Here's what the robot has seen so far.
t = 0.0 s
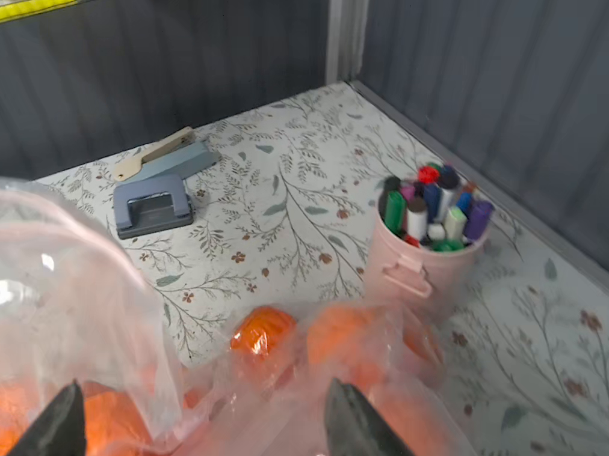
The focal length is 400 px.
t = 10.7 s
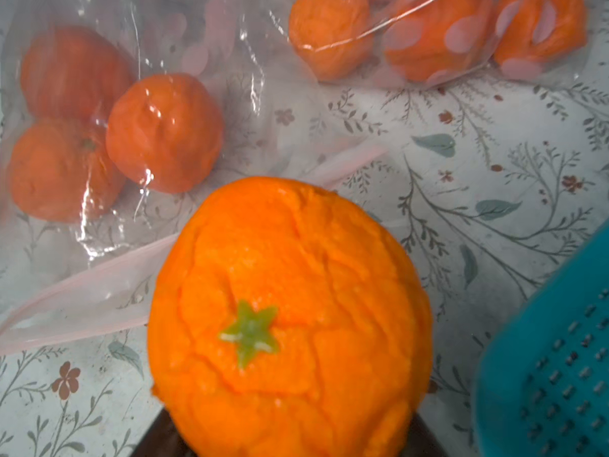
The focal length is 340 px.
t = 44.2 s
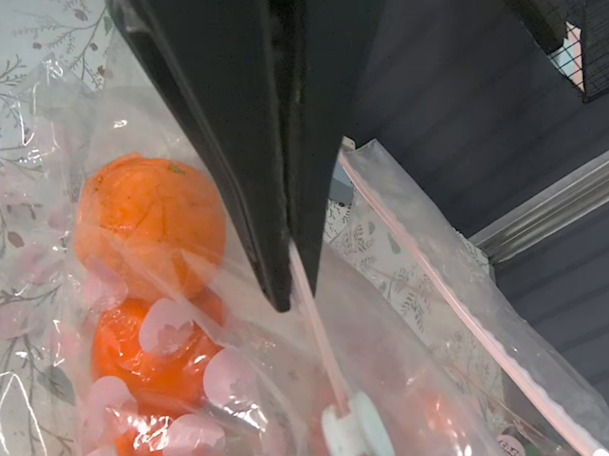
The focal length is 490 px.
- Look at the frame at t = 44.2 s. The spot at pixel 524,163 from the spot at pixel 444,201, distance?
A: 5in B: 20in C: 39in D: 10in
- A
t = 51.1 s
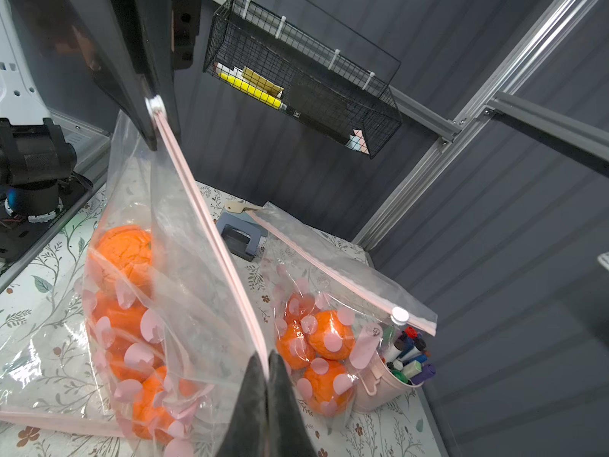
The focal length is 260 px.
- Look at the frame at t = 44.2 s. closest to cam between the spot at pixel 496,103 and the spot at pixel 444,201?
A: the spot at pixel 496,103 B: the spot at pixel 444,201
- A
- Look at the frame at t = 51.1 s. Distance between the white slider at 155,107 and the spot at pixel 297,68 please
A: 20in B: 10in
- A
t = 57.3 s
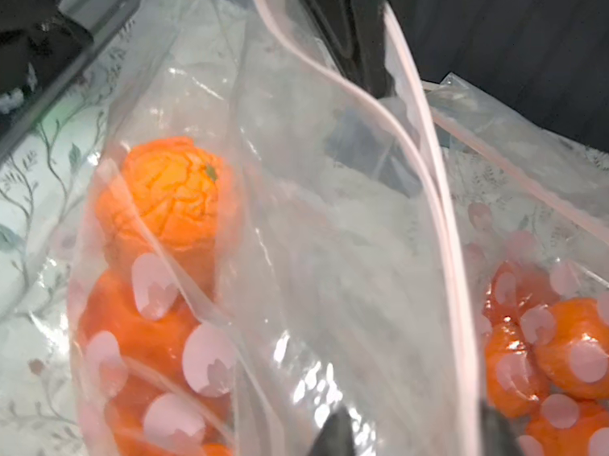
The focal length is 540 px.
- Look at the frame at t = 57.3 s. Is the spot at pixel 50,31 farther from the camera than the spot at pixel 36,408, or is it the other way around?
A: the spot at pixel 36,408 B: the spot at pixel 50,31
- B
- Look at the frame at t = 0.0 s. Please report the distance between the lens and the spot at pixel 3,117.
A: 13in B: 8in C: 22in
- C
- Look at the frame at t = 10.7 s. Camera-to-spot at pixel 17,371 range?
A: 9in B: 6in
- A
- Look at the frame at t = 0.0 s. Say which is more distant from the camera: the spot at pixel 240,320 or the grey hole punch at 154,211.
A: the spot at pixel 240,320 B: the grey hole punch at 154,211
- B
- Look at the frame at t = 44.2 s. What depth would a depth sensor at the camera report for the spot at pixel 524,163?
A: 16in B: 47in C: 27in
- C
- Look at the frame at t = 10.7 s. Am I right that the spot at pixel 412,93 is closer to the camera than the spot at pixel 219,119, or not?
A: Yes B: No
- B
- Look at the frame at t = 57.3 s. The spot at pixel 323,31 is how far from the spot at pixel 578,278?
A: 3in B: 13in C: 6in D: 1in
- B
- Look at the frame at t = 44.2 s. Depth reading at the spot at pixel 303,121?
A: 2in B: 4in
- B
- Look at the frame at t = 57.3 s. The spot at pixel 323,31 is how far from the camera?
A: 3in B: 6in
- B
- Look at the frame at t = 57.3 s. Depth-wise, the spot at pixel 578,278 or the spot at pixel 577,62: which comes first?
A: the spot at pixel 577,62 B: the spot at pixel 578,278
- B
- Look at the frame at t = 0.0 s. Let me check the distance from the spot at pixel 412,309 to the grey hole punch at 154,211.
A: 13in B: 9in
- A
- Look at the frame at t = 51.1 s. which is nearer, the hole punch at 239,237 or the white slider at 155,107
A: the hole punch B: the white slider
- B
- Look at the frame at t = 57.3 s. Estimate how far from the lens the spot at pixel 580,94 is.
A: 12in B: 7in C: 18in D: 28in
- D
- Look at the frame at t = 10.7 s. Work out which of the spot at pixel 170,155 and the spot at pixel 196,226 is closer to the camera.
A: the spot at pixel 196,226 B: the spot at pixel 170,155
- A
